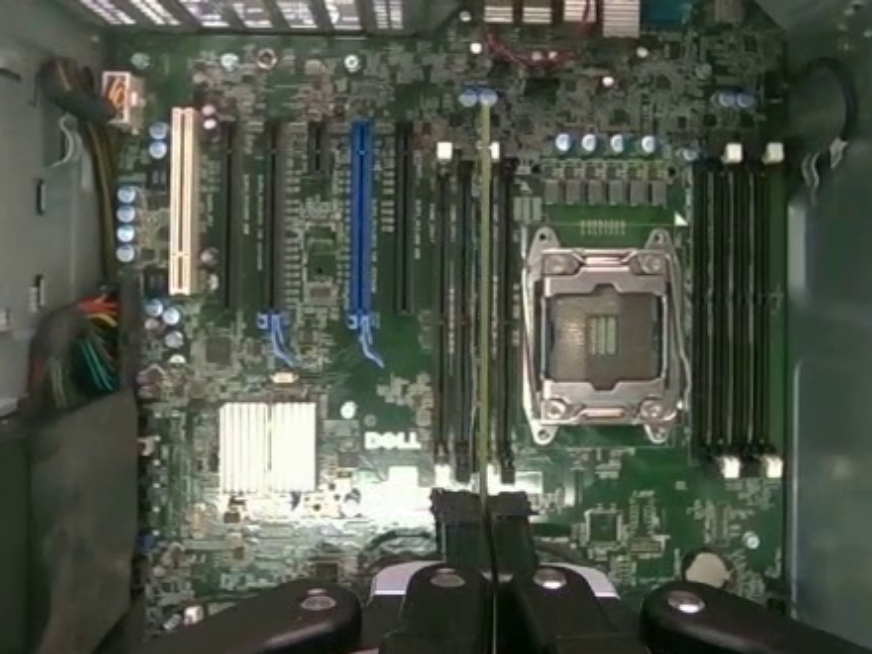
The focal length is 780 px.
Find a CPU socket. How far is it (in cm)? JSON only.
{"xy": [601, 308], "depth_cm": 37.3}
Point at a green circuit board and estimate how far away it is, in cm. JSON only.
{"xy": [597, 133], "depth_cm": 37.7}
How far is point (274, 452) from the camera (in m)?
0.361
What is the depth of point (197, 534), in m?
0.366
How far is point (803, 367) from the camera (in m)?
0.366
